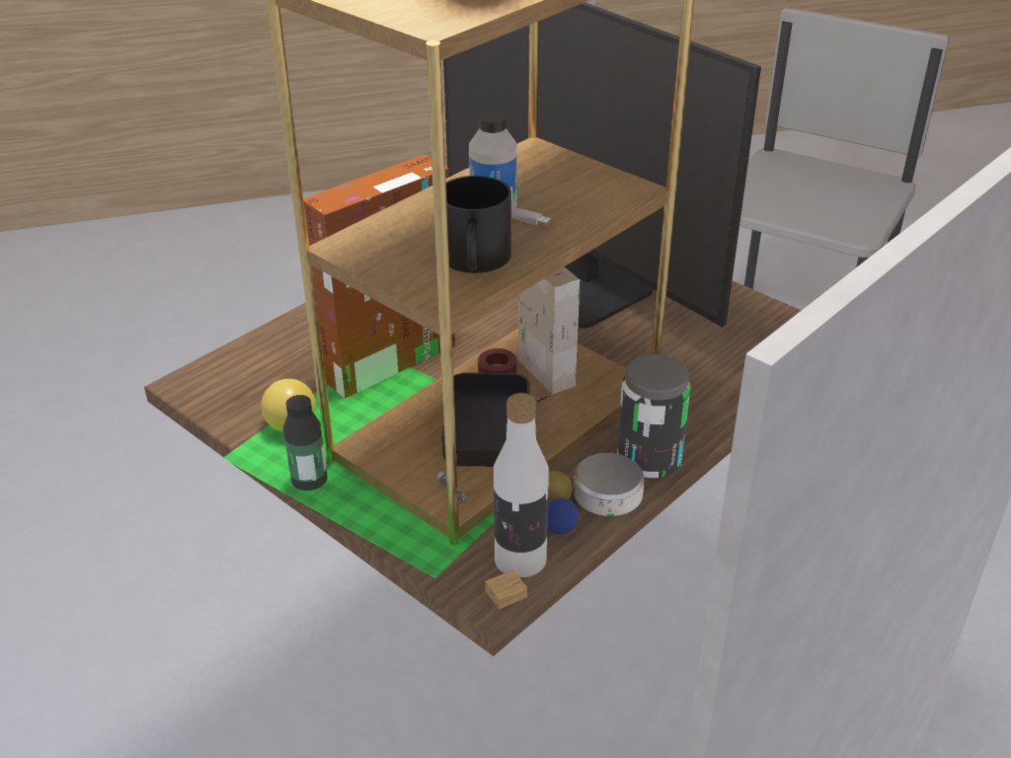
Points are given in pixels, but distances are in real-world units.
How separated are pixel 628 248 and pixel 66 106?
2.54m

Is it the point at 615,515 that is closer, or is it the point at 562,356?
the point at 615,515

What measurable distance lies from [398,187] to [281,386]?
0.30 m

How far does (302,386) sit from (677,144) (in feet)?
1.85

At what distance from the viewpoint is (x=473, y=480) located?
141.1cm

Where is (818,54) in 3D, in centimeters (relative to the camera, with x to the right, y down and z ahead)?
(81.1, -83.9, 296.7)

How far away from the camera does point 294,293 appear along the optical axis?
11.317 ft

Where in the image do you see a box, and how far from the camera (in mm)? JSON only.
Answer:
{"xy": [550, 330], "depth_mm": 1490}

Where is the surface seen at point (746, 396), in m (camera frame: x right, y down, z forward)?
(0.169, 0.012, 0.801)

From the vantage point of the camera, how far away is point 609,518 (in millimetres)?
1382

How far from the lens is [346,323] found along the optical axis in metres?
1.50

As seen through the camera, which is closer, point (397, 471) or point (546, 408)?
point (397, 471)

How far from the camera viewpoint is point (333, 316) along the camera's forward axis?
4.897ft

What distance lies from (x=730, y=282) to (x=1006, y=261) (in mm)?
467

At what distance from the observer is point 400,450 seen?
145.6 centimetres

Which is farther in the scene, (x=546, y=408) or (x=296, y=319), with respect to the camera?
(x=296, y=319)

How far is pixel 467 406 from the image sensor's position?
152.2 cm

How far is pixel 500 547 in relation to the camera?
1.29 metres

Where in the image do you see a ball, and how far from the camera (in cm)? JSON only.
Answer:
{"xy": [562, 515], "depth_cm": 133.4}
